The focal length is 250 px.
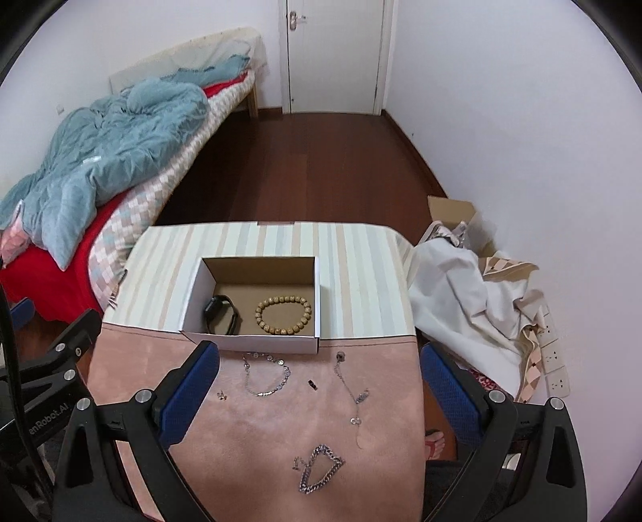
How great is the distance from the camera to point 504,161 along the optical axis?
659mm

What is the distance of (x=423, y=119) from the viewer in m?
1.269

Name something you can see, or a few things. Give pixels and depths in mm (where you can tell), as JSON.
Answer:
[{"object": "door", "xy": [335, 52]}, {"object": "thin necklace", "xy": [361, 396]}, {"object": "pink mat", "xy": [257, 426], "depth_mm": 277}, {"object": "tiny earring", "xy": [222, 396], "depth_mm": 296}, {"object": "open cardboard box", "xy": [257, 344], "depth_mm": 305}, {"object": "carton", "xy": [451, 211], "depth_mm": 865}]

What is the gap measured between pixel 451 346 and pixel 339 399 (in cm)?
49.3

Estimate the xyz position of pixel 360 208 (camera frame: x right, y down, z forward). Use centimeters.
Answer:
(20.3, -32.1, 118.8)

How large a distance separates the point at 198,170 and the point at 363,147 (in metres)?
1.147

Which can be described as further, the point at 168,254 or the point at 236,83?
the point at 236,83

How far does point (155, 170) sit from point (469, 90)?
1.293m

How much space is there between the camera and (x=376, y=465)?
24.6 cm

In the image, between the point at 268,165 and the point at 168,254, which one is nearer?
the point at 168,254

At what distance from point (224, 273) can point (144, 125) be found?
83.8cm

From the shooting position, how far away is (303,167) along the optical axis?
54.95 inches

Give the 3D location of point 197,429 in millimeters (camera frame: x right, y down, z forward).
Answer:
(-171, 218, 266)

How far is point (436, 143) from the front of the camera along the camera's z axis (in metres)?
1.171

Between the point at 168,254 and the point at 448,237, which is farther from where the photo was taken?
the point at 448,237

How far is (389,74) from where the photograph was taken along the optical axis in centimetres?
160.7

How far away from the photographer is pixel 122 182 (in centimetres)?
47.7

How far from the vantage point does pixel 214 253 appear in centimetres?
44.0
